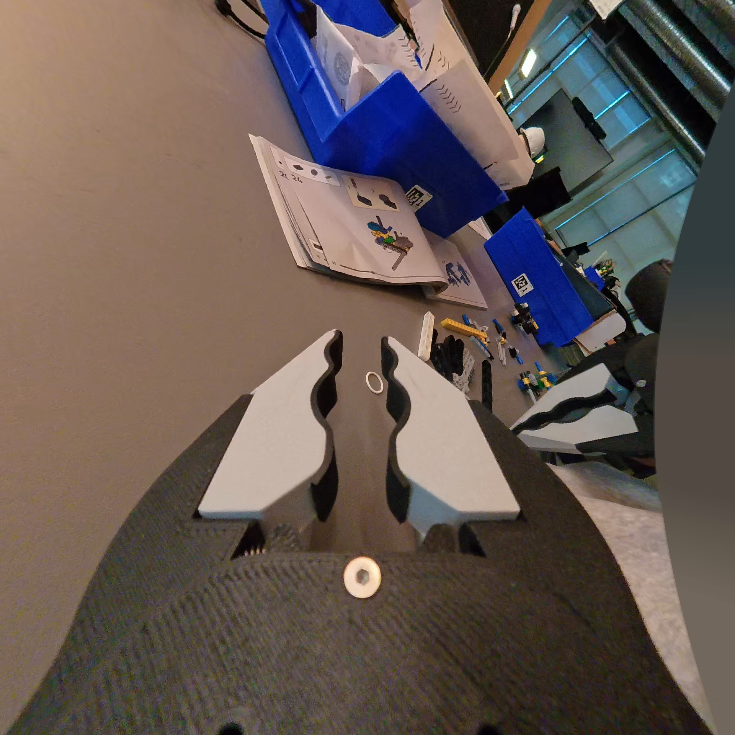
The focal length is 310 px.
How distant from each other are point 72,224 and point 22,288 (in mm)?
37

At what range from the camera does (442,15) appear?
0.25 meters

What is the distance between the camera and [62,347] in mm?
106

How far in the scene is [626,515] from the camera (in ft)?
0.76

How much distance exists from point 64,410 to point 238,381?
2.34 inches

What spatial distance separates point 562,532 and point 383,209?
31.5 centimetres

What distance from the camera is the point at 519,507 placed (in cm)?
6.5

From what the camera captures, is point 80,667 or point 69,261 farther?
point 69,261

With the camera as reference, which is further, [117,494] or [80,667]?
[117,494]

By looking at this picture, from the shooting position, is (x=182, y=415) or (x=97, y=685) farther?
(x=182, y=415)

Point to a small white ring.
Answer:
[374, 383]

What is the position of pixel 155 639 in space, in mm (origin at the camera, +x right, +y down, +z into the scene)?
(-30, 38, 43)

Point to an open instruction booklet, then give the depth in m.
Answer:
(350,226), 0.276 m

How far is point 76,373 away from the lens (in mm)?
105

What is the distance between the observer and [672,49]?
3798mm

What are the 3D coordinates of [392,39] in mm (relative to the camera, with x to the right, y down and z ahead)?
(22, -287, 270)

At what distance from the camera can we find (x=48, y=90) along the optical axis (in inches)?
5.63

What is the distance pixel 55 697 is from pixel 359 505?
0.13 metres

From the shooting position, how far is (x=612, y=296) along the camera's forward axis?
1618 millimetres
